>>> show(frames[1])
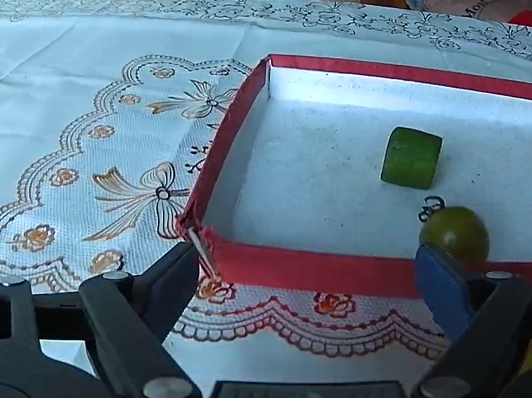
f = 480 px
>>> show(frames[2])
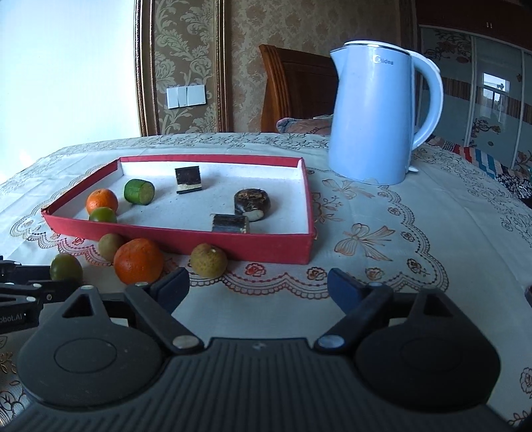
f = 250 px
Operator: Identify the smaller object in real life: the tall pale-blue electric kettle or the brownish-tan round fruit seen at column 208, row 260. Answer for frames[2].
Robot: The brownish-tan round fruit.
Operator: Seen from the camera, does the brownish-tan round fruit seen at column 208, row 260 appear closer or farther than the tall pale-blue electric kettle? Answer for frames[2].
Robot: Closer.
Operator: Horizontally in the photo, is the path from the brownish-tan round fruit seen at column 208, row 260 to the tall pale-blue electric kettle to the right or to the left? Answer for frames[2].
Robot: Right.
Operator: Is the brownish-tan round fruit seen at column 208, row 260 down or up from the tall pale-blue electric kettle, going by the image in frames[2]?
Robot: Down.
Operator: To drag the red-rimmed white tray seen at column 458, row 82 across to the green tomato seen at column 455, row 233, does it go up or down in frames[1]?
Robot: Down.
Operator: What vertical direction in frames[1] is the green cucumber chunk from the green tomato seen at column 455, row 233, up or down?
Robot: Up.
